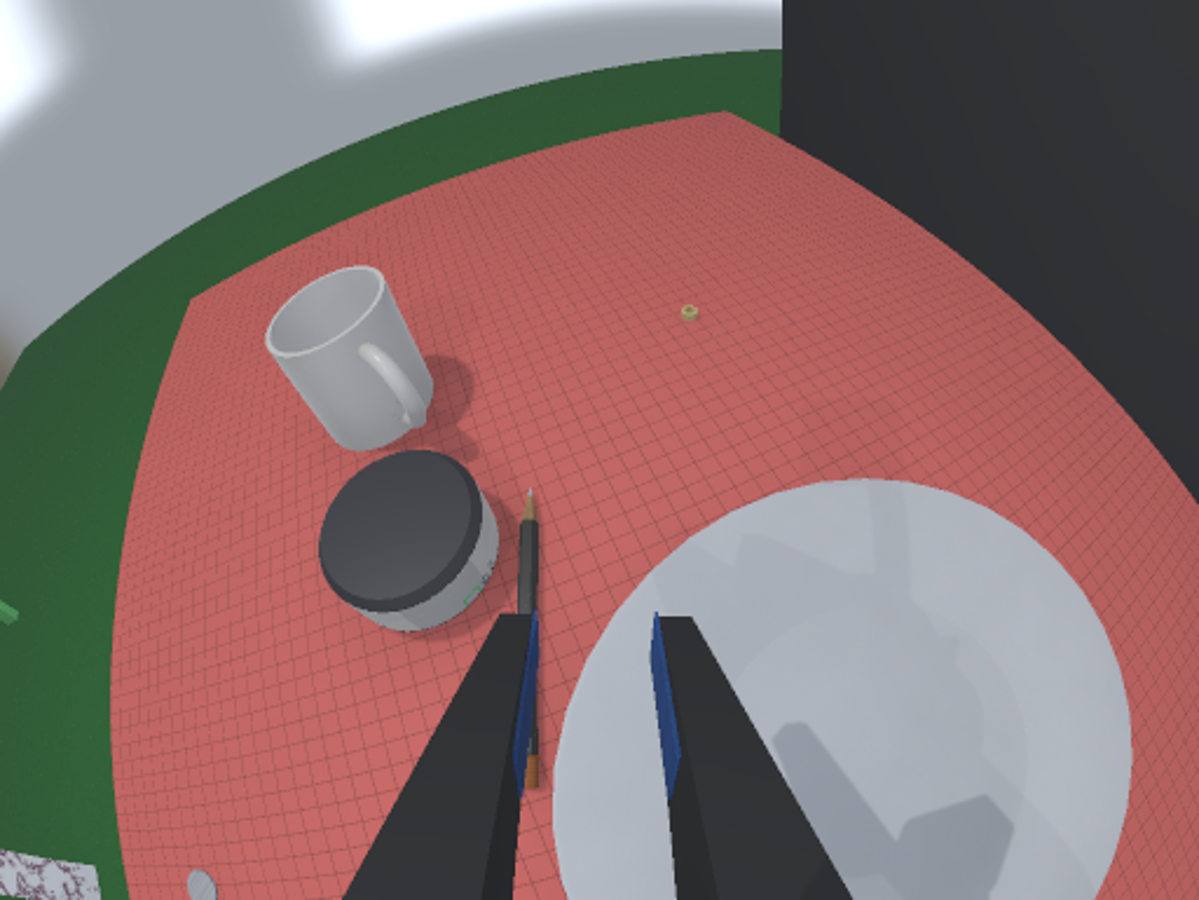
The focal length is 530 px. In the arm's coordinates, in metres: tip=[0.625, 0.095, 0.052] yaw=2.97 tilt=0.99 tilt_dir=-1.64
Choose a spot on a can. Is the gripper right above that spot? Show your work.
Can: pixel (408, 540)
Going straight down, the gripper lands at: (627, 703)
Gap right in the picture ≈ -0.093 m
Gap up in the picture ≈ 0.065 m
Picture right, in the arm's axes = (cos(yaw), sin(yaw)) = (cos(2.97), sin(2.97)) = (-0.985, 0.171)
Picture up, in the arm's axes = (-sin(yaw), cos(yaw)) = (-0.171, -0.985)
Move = gap right × picture right + gap up × picture up = -0.093 × (-0.985, 0.171) + 0.065 × (-0.171, -0.985) = (0.080, -0.080) m
New position = tip + move = (0.625, 0.095) + (0.080, -0.080) = (0.705, 0.015) m
Distance to move = √(0.080² + (-0.080)²) = 0.113 m
Lined up (within 0.02 m)? 0.113 ≥ 0.02, so no
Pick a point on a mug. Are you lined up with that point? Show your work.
Mug: pixel (340, 362)
Going straight down, the gripper lands at: (627, 703)
Gap right in the picture ≈ -0.139 m
Gap up in the picture ≈ 0.148 m
Picture right, in the arm's axes = (cos(yaw), sin(yaw)) = (cos(2.97), sin(2.97)) = (-0.985, 0.171)
Picture up, in the arm's axes = (-sin(yaw), cos(yaw)) = (-0.171, -0.985)
Move = gap right × picture right + gap up × picture up = -0.139 × (-0.985, 0.171) + 0.148 × (-0.171, -0.985) = (0.112, -0.170) m
New position = tip + move = (0.625, 0.095) + (0.112, -0.170) = (0.737, -0.075) m
Distance to move = √(0.112² + (-0.170)²) = 0.204 m
Lined up (within 0.02 m)? 0.204 ≥ 0.02, so no
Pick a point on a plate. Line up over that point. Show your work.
Plate: pixel (869, 701)
Going straight down, the gripper lands at: (627, 703)
Gap right in the picture ≈ 0.099 m
Gap up in the picture ≈ -0.007 m
Picture right, in the arm's axes = (cos(yaw), sin(yaw)) = (cos(2.97), sin(2.97)) = (-0.985, 0.171)
Picture up, in the arm's axes = (-sin(yaw), cos(yaw)) = (-0.171, -0.985)
Move = gap right × picture right + gap up × picture up = 0.099 × (-0.985, 0.171) + (-0.007) × (-0.171, -0.985) = (-0.096, 0.024) m
New position = tip + move = (0.625, 0.095) + (-0.096, 0.024) = (0.529, 0.119) m
Distance to move = √((-0.096)² + 0.024²) = 0.099 m
Lined up to begin with (within 0.02 m)? 0.099 ≥ 0.02, so no
